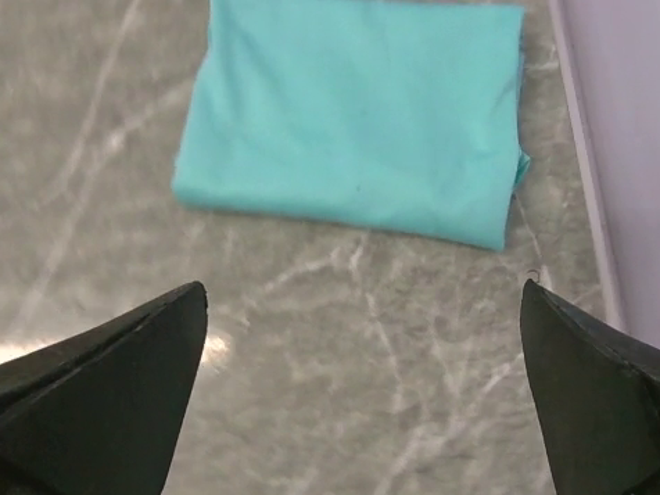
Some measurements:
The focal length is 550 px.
Kindly provide the distance between the spot at (7, 352) and the spot at (642, 265).
1: 45.6cm
2: 72.5cm
Answer:
1
Kindly provide the distance between the spot at (4, 393) and the spot at (320, 275).
1: 13.7cm
2: 32.6cm
3: 8.9cm
4: 21.1cm
Answer:
2
Kindly provide the distance between the spot at (216, 355) and the spot at (634, 144).
1: 17.3cm
2: 4.6cm
3: 33.5cm
4: 8.9cm
Answer:
3
